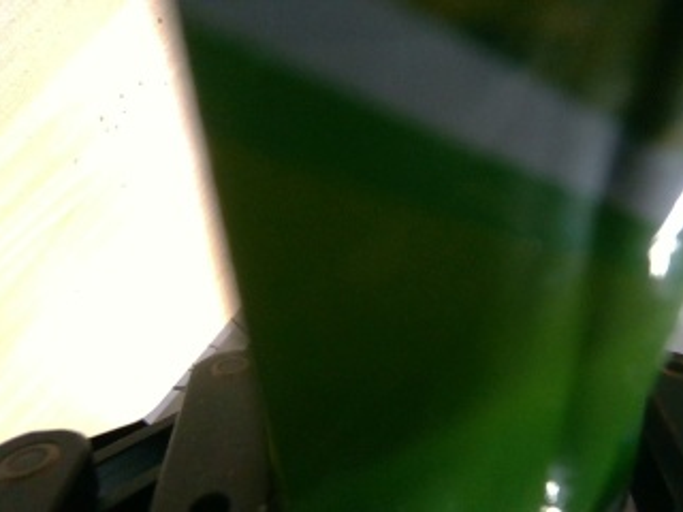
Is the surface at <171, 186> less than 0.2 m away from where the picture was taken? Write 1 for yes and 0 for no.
0
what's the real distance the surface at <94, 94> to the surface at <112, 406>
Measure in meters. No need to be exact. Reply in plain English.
About 0.26 m, straight-line.
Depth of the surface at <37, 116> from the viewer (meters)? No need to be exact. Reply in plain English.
Approximately 0.23 m.
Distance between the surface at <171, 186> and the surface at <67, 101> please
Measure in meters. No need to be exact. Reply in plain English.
Somewhere around 0.10 m.
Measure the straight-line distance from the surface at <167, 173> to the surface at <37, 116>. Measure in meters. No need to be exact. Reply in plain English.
I'd say 0.09 m.
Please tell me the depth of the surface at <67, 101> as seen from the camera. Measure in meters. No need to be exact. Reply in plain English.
0.24 m.
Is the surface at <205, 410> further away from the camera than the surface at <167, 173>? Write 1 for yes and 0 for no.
0
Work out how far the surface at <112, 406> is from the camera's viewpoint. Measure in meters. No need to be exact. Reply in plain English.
The camera is 0.39 m from the surface at <112, 406>.
